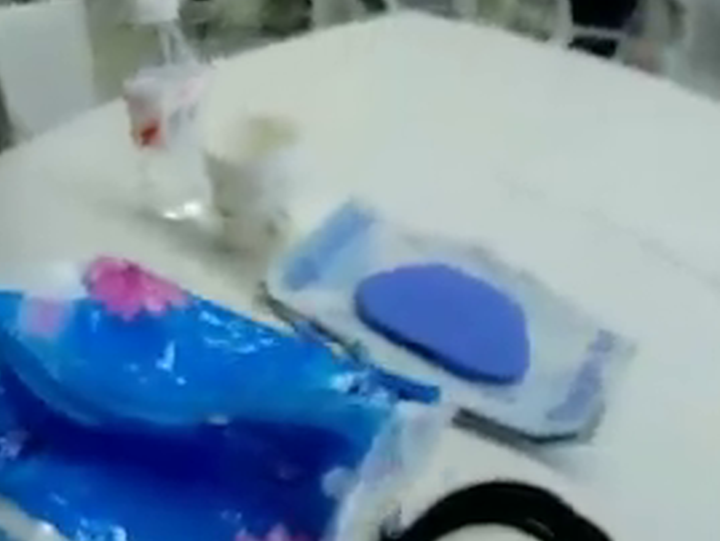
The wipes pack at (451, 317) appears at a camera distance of 0.326 meters.
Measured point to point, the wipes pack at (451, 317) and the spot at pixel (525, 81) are 0.542 meters apart.
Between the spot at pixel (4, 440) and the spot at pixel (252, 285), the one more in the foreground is the spot at pixel (4, 440).
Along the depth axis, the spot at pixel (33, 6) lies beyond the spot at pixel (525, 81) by 0.942 meters.
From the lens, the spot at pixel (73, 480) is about 0.126 meters away.
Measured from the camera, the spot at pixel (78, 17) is 1.718 meters away.
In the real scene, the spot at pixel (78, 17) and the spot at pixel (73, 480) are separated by 2.080 meters, point to point.
